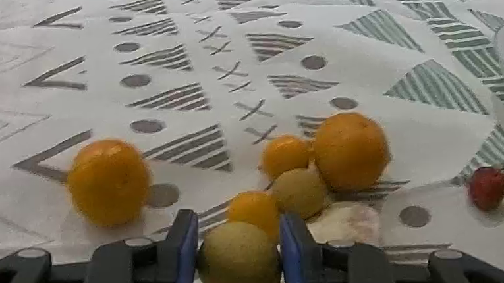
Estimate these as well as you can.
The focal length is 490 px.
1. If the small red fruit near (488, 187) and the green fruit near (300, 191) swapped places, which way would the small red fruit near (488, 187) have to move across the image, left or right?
left
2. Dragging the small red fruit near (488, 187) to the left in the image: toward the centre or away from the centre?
toward the centre
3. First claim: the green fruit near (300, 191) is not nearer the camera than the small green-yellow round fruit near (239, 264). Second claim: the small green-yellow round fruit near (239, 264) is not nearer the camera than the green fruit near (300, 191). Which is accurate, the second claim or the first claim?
the first claim
